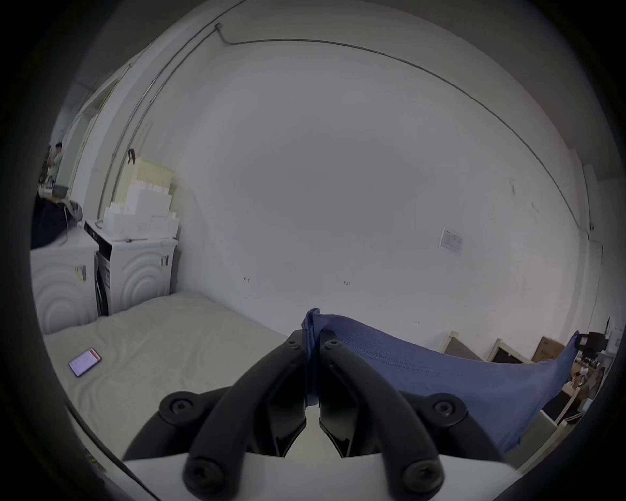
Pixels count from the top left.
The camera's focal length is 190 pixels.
Roughly how far is the surface at x=439, y=237 from the surface at x=157, y=291 in the actual scene? Roughly is fine. Don't use digits.

Two hundred four centimetres

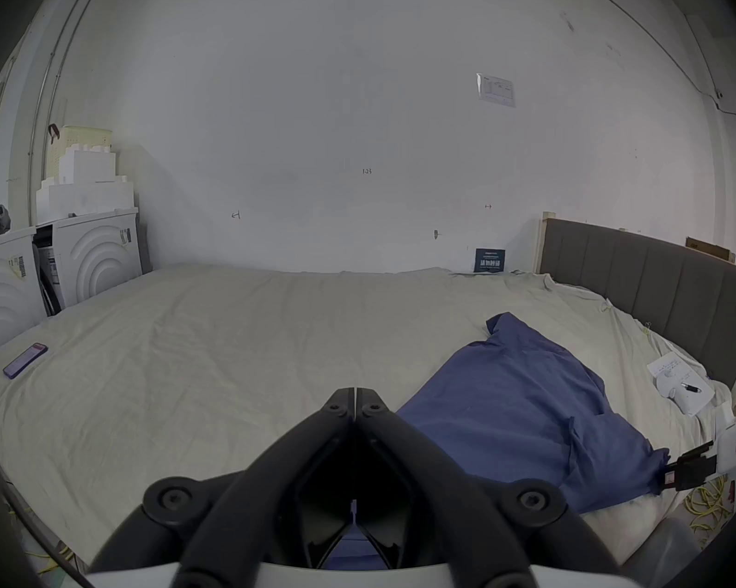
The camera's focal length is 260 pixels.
Roughly how far is the surface at x=523, y=293 from the surface at x=296, y=410 in the actual scene? Roughly is fine. Don't use digits.

Ninety centimetres

